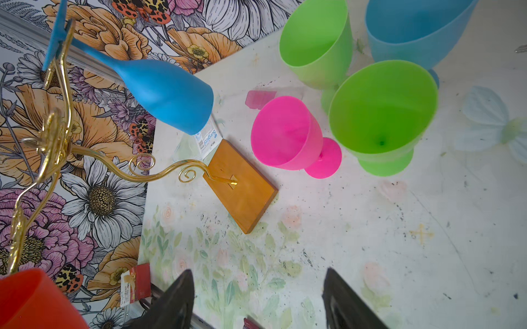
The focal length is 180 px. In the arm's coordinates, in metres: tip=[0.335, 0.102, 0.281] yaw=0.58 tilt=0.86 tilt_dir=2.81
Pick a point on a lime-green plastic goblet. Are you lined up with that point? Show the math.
Lime-green plastic goblet: at (382, 114)
Where the gripper would land, going straight down: (352, 228)
Offset right in the picture ≈ 0.059 m
Offset up in the picture ≈ 0.139 m
Picture right, in the arm's axes = (cos(yaw), sin(yaw)) = (cos(0.58), sin(0.58)) = (0.836, 0.548)
Picture up, in the arm's axes = (-sin(yaw), cos(yaw)) = (-0.548, 0.836)
Move = offset right × picture right + offset up × picture up = 0.059 × (0.836, 0.548) + 0.139 × (-0.548, 0.836) = (-0.027, 0.149) m
Target = tip + move = (0.335, 0.102) + (-0.027, 0.149) = (0.308, 0.251) m
Length of the move = √((-0.027)² + 0.149²) = 0.151 m
Lined up (within 0.02 m)? 0.151 ≥ 0.02, so no
